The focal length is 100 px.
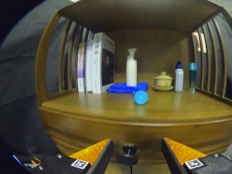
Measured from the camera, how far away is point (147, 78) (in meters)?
0.487

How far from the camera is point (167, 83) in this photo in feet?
1.158

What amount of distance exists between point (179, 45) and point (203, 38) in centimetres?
15.0

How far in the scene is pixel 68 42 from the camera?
13.56 inches

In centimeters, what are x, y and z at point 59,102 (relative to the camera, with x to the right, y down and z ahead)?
(-17.1, 4.7, 27.4)

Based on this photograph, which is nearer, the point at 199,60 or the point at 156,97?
the point at 156,97

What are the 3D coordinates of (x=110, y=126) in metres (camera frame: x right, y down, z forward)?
(-0.012, 0.076, 0.162)

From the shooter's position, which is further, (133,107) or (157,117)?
(133,107)

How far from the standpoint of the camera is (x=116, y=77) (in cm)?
53.3

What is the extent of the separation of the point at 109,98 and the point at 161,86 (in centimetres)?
20.6

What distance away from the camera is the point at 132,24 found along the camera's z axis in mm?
415

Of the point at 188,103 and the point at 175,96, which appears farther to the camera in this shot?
the point at 175,96

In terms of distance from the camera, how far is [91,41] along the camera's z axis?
1.222 feet

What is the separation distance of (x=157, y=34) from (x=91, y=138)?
56.3cm

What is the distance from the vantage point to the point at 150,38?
1.491 feet

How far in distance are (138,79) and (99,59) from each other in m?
0.233

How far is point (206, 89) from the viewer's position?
27.6 centimetres

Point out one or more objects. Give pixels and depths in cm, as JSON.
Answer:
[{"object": "countertop", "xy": [153, 106], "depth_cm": 20.9}, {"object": "lidded yellow cup", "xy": [163, 81], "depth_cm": 35.4}, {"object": "blue cloth", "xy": [127, 87], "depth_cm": 37.1}, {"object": "white spray bottle", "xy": [131, 68], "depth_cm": 39.8}]
